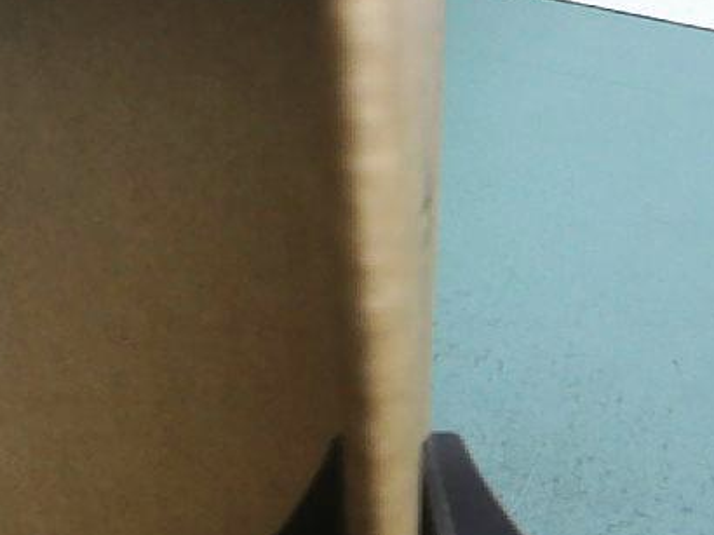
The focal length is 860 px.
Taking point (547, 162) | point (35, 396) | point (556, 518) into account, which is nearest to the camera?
point (35, 396)

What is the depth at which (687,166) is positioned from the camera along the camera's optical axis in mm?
468

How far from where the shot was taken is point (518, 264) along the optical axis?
44.2 centimetres

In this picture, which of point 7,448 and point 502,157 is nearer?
point 7,448

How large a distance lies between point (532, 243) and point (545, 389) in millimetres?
80

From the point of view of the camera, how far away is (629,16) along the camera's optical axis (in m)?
0.519

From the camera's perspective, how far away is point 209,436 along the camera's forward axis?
0.609 ft

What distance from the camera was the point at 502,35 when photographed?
513 millimetres

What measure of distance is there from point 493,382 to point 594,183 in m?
0.130

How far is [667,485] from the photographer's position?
389mm

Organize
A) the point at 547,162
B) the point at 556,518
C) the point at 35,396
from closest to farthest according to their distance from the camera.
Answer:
the point at 35,396 → the point at 556,518 → the point at 547,162

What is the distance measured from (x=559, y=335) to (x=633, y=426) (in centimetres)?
5.5

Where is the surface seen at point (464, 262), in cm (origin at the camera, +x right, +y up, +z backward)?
(5.5, 0.3, -44.3)

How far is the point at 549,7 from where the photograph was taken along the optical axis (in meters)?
0.523

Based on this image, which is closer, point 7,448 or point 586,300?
point 7,448

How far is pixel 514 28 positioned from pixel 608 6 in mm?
64

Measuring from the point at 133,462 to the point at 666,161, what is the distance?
37.0 centimetres

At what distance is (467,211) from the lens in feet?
1.498

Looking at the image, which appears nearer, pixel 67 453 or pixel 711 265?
pixel 67 453

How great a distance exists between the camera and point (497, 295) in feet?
1.425

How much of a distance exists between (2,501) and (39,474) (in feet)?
0.035

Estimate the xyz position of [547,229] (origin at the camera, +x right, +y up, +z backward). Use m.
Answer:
(0.101, 0.020, -0.451)

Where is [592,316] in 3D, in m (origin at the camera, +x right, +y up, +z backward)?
(0.118, -0.024, -0.428)
